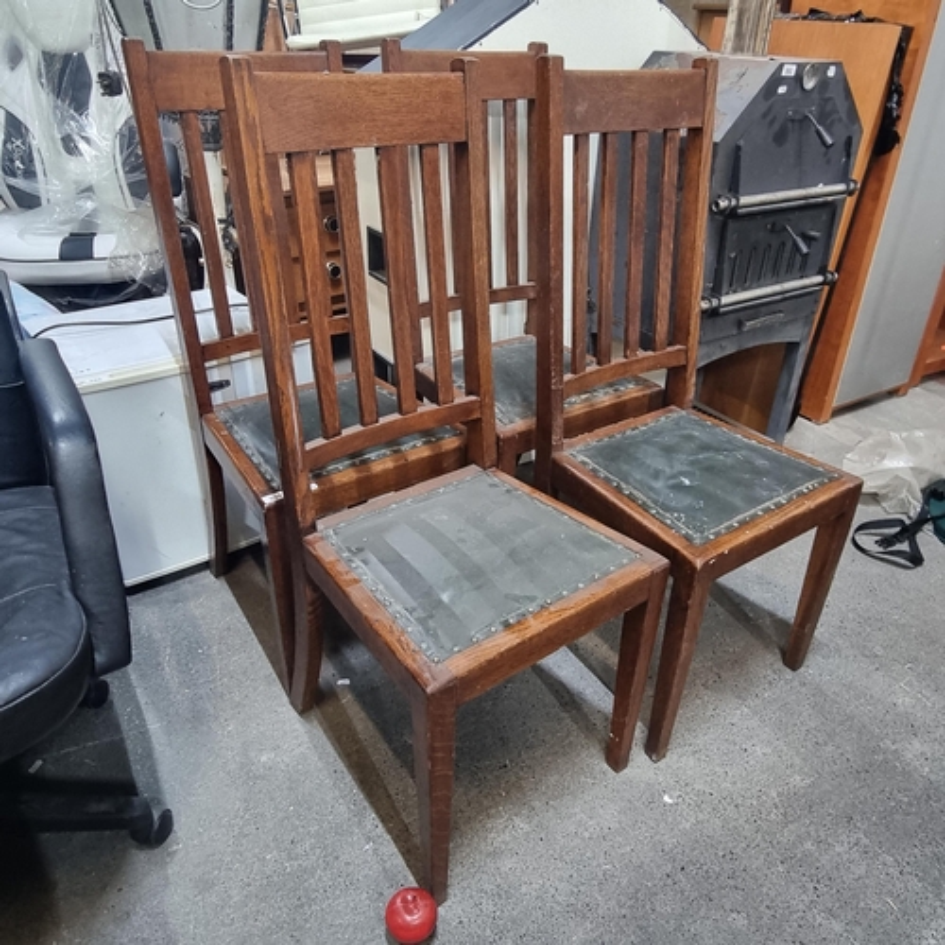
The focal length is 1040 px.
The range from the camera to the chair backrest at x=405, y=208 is 158 cm.
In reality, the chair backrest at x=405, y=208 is 35 cm wide.
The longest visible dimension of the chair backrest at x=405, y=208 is 54 cm.
